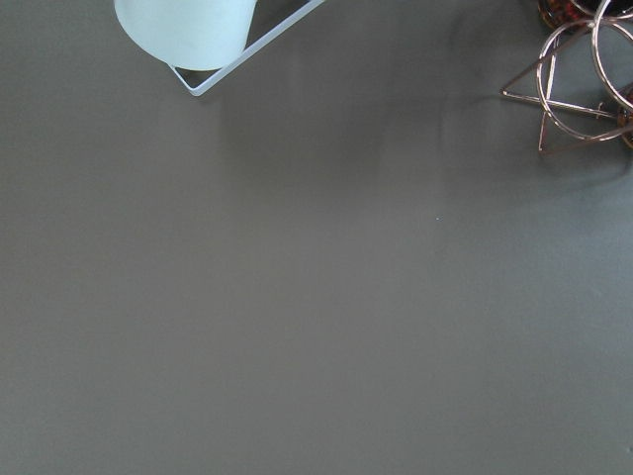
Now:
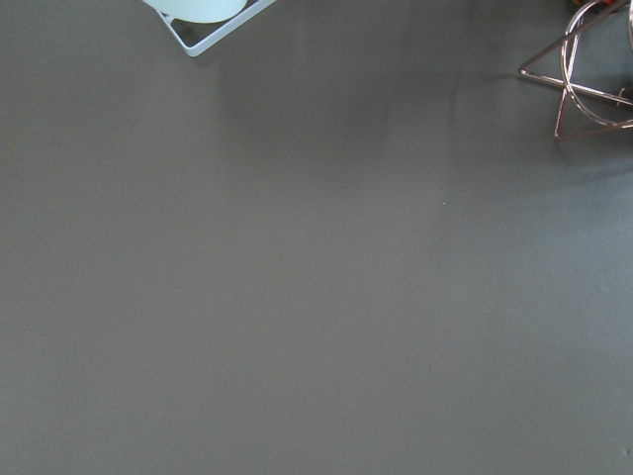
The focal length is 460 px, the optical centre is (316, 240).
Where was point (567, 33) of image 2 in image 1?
[541, 56]
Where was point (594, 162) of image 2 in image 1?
[579, 172]
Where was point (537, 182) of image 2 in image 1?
[524, 194]
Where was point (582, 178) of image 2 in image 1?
[567, 188]
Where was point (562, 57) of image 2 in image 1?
[537, 79]
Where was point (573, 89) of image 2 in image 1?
[550, 107]
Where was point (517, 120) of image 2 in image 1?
[502, 138]
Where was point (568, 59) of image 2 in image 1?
[545, 79]
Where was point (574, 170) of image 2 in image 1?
[559, 181]
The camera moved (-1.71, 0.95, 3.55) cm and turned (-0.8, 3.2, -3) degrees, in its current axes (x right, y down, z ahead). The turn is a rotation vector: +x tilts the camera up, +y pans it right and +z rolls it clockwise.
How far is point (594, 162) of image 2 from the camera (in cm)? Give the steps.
Match in image 1: (579, 172)
Lens distortion: small
Corrected for the turn = (579, 172) rotated by (0.8, -3.2, 3) degrees = (550, 180)
Shift in x = 550 − 594 = -44 px
Pixels from centre = 550 − 316 = 234 px
Depth = (focal length × move right − pixels from centre × move ahead) / shift = (460 × (-1.71) − 234 × 3.55) / (-44) = (-786.6 − 830.7) / (-44) = -1617.3 / (-44) = 36.8 cm
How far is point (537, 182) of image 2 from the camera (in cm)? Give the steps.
Match in image 1: (524, 194)
Lens distortion: small
Corrected for the turn = (524, 194) rotated by (0.8, -3.2, 3) degrees = (496, 199)
Shift in x = 496 − 537 = -41 px
Pixels from centre = 496 − 316 = 180 px
Depth = (focal length × move right − pixels from centre × move ahead) / shift = (460 × (-1.71) − 180 × 3.55) / (-41) = (-786.6 − 639) / (-41) = -1425.6 / (-41) = 34.8 cm
